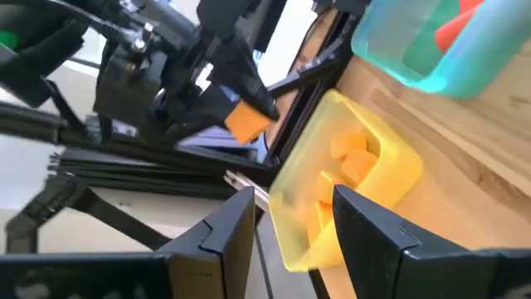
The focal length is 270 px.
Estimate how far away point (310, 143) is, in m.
0.360
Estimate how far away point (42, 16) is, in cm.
18.3
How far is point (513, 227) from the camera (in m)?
0.188
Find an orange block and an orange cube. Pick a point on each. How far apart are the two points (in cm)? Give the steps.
Orange block: at (246, 121), depth ~ 24.6 cm
Orange cube: at (347, 141), depth ~ 32.5 cm
Difference in the image plane ~ 11.6 cm
Depth difference = 32.5 - 24.6 = 7.9 cm
Straight-line distance = sqrt(difference in the image plane**2 + depth difference**2) = sqrt(11.6**2 + 7.9**2) = 14.0 cm
